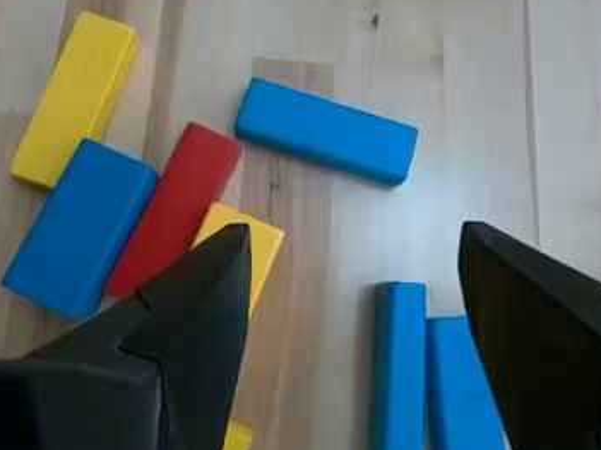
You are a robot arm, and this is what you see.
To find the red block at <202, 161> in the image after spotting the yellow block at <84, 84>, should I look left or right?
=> Right.
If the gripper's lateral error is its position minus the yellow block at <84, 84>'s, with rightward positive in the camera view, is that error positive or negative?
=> Positive.
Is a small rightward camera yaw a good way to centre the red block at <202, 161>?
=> No.
